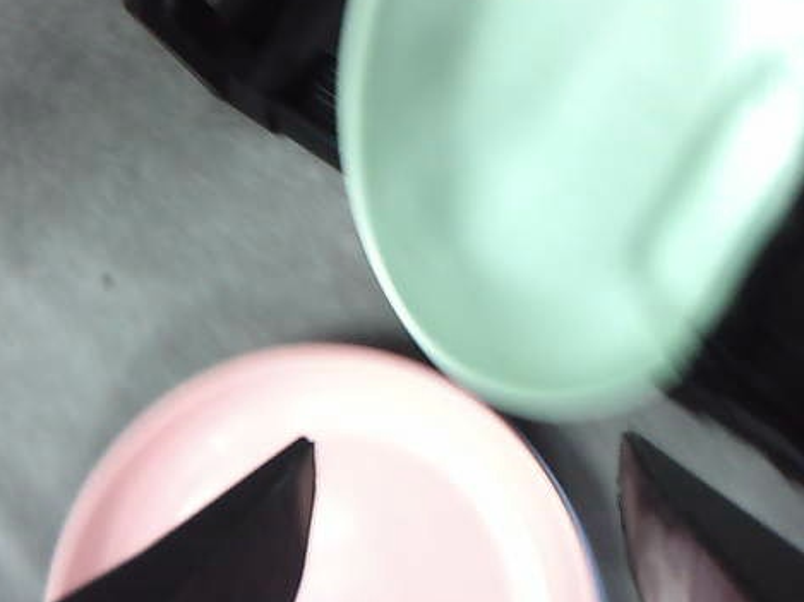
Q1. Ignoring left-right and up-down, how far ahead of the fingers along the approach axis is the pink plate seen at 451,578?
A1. ~13.6 cm

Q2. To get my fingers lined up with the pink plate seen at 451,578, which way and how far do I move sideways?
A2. 0.5 cm to the left

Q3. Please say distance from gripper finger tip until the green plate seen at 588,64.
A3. ~18.3 cm

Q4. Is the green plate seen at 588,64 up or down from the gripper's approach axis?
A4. up

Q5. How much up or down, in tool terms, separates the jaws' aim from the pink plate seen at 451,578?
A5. 14.9 cm down

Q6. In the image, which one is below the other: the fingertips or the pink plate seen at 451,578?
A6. the pink plate seen at 451,578

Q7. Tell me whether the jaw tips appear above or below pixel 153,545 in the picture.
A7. above

